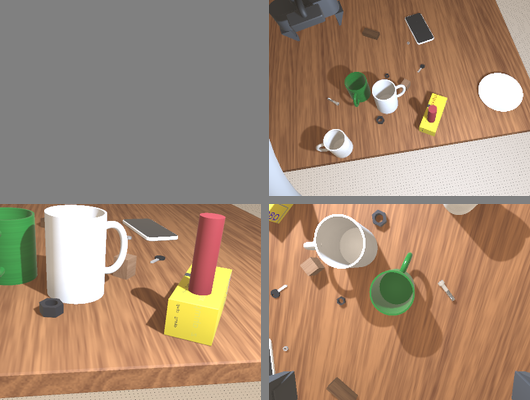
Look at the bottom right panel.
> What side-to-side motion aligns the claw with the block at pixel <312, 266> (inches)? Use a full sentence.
Taken left-right from the claw, the block at pixel <312, 266> is located 7.1 in left.
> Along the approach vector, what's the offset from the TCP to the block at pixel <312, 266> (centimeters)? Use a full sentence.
Along the tool axis, the block at pixel <312, 266> sits beyond the tool tip by 33.8 cm.
